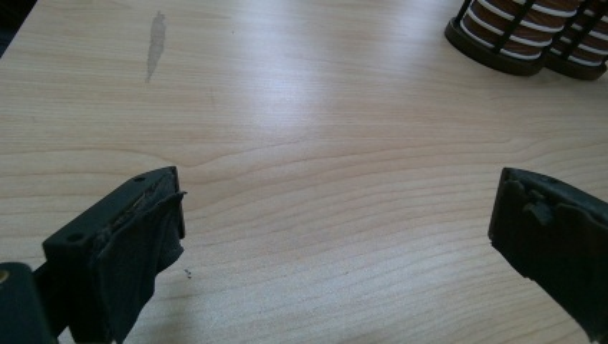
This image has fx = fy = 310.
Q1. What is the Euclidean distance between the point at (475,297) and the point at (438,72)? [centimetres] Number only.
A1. 20.6

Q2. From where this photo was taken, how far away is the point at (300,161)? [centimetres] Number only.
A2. 16.4

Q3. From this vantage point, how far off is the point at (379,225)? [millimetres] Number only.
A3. 146

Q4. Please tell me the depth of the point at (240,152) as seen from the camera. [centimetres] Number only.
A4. 15.8

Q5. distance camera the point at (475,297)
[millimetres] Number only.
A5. 131

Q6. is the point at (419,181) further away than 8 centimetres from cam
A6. yes

